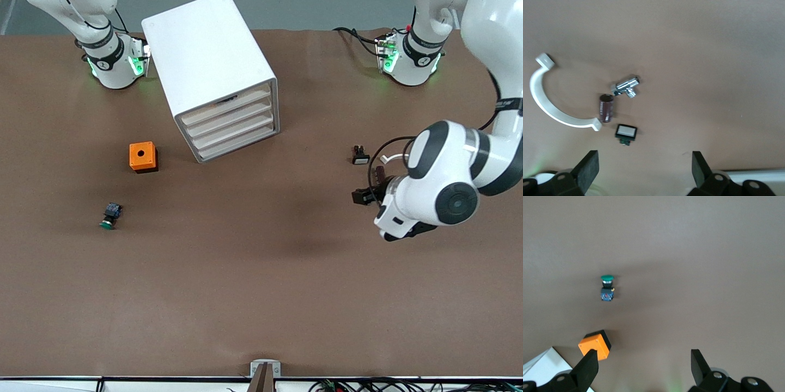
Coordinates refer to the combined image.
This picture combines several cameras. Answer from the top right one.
**Before I pick it up, is the dark cylinder near <606, 107> wider than 5 cm? Yes or no?**
No.

**How long is the dark cylinder near <606, 107> at its longest point (centimetres)?**
Approx. 6.7 cm.

**When you look at this picture and think about how far things are from the camera, which would you say is nearer, the white curved clip near <552, 110> or the metal fitting near <627, 86>?**
The metal fitting.

